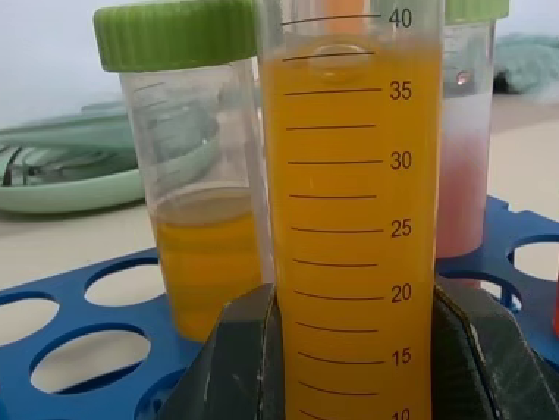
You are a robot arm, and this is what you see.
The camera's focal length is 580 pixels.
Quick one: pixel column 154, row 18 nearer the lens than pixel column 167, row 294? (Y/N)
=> Y
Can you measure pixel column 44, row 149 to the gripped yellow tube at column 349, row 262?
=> Approximately 0.368 m
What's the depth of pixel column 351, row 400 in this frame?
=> Approximately 0.084 m
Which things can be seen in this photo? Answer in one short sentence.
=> There are clear tubes of colored liquid, green caps, a blue rack, dark gripper fingers and a pale green dish.
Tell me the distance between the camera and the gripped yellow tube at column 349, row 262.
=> Approximately 0.079 m
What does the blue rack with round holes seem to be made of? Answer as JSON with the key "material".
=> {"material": "plastic"}
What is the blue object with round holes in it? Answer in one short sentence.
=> It is a rack for holding tubes.
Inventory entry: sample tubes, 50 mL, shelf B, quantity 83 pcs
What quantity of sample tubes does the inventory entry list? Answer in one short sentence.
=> The entry lists 83 pcs of sample tubes.
